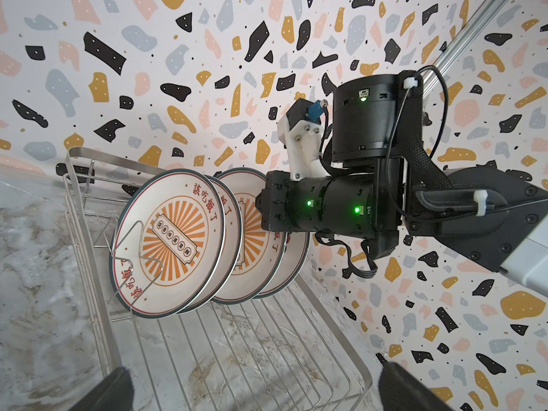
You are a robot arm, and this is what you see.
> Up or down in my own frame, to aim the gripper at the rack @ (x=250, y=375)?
Down.
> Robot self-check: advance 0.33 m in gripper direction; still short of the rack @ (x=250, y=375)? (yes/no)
No.
